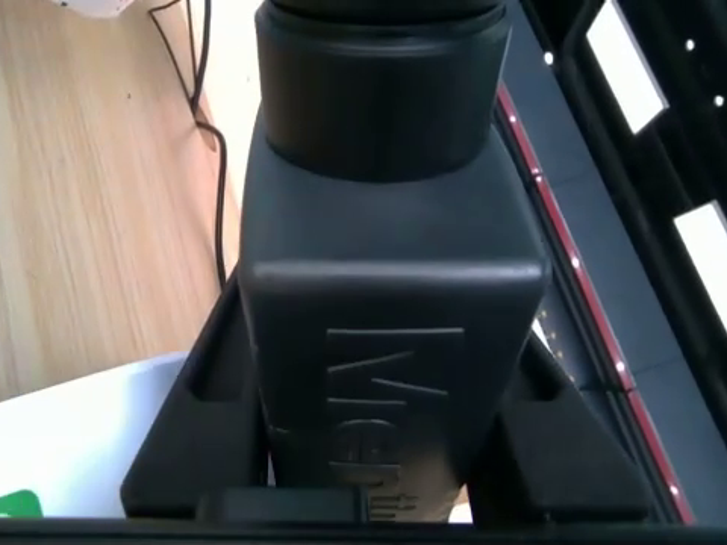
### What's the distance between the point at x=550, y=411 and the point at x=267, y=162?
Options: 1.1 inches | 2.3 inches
2.3 inches

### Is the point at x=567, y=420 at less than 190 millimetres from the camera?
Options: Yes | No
Yes

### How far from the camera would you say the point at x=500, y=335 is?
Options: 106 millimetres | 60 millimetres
60 millimetres

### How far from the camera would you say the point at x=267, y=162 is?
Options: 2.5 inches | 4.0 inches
2.5 inches

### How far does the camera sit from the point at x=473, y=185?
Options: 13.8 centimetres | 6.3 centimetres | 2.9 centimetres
6.3 centimetres

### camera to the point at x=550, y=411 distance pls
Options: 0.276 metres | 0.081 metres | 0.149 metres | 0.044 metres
0.081 metres

